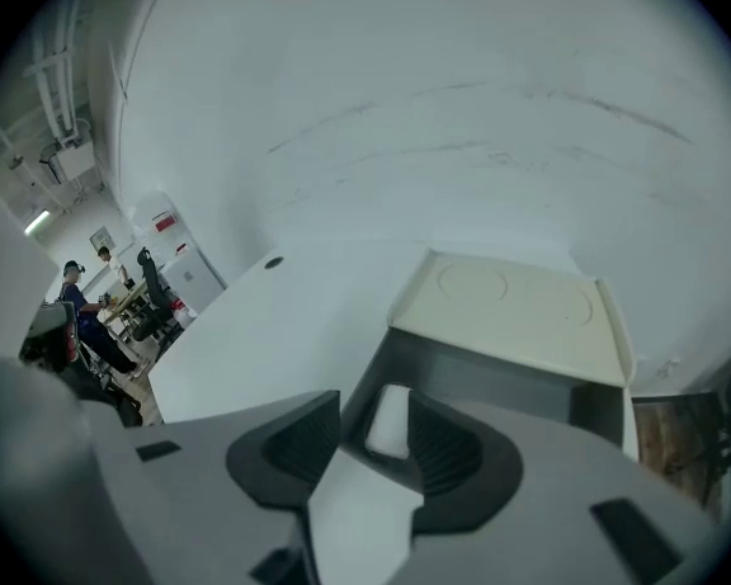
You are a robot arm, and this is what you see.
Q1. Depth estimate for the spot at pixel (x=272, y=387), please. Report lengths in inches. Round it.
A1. approximately 9 inches

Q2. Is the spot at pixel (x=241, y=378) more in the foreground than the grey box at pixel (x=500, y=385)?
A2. nope

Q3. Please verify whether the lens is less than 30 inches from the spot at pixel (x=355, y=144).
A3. yep

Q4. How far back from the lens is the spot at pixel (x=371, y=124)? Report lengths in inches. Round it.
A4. approximately 12 inches

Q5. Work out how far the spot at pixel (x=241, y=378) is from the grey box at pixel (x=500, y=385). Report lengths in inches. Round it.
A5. approximately 13 inches

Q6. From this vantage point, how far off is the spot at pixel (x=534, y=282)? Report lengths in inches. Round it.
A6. approximately 6 inches

